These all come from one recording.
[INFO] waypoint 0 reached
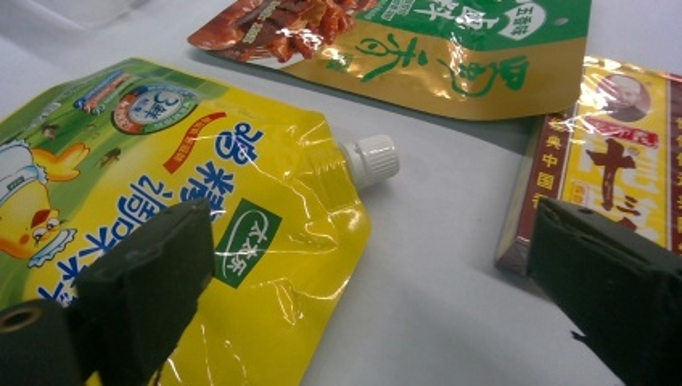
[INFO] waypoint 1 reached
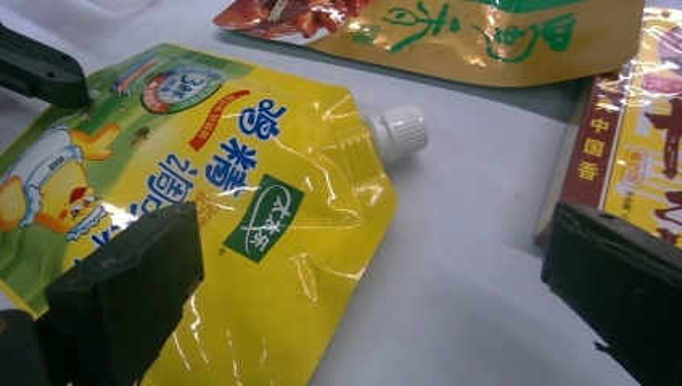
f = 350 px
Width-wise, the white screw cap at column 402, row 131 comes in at 2.2 centimetres.
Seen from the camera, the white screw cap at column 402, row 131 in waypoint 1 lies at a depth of 14.0 centimetres.
